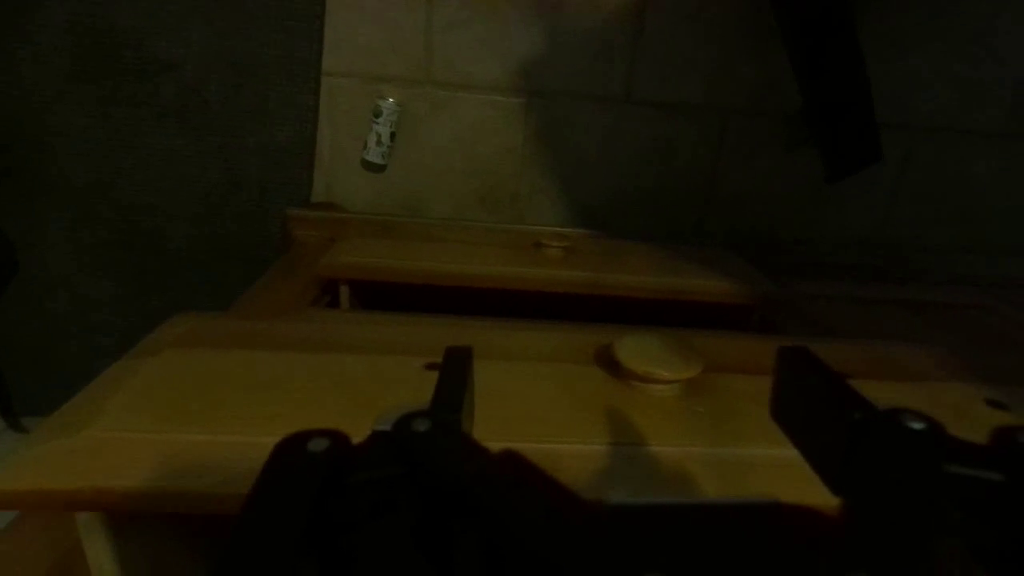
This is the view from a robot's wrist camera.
Question: How wide must the gripper open to fit around the drawer knob at x=656, y=357? Measure in cm. Leave out the unit.
Answer: 4.0

Question: How distant is the can at x=381, y=133 from the drawer knob at x=656, y=357? Measure in cm. Leave out the unit.
Answer: 65.9

Question: Report the depth value at the can at x=381, y=133. Measure in cm. Leave out the unit.
Answer: 83.1

Question: please estimate depth for the drawer knob at x=656, y=357
Measure in cm. Leave out the unit.
Answer: 28.1

